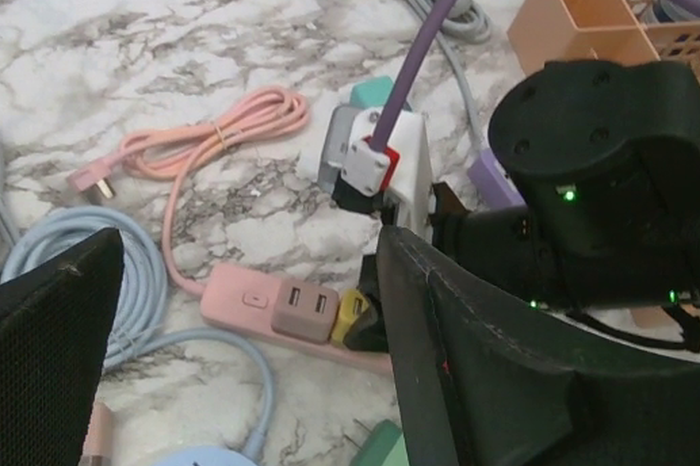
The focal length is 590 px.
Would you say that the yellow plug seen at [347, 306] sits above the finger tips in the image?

no

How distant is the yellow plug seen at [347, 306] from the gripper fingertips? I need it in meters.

0.250

